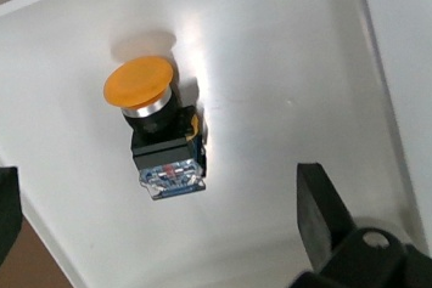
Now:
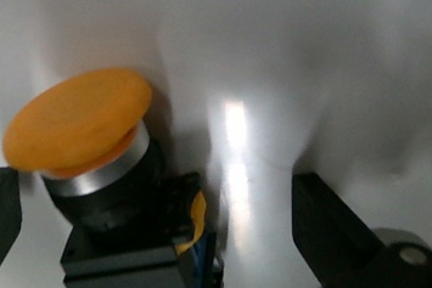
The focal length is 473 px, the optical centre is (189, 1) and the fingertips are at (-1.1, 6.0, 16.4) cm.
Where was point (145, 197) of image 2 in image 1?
[170, 117]
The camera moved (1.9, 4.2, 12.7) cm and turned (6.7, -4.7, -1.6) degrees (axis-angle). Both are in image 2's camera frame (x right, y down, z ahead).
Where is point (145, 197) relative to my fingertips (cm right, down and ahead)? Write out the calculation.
In image 1: (170, 117)
Lens distortion: small
Corrected for the turn = (170, 117) rotated by (-6.7, 4.7, 1.6) degrees = (205, 178)
Disparity in x = 205 - 145 = 60 px
Pixels from centre = 205 - 189 = 16 px
Depth = (focal length · move right - pixels from centre · move ahead) / disparity = (473 · 1.9 - 16 · 12.7) / 60 = (898.7 - 203.2) / 60 = 695.5 / 60 = 11.6 cm
Right of the camera = (x - centre x) · depth / focal length = (145 - 189) · 11.6 / 473 = -1.1 cm
Down from the camera = (y - centre y) · depth / focal length = (197 - 1) · 11.6 / 473 = 4.8 cm
Offset = (right, down, depth) - fingertips = (-1.1, 4.8, 11.6) - (-1.1, 6.0, 16.4) = (0.0, -1.2, -4.8) cm
Between the fingers? maybe
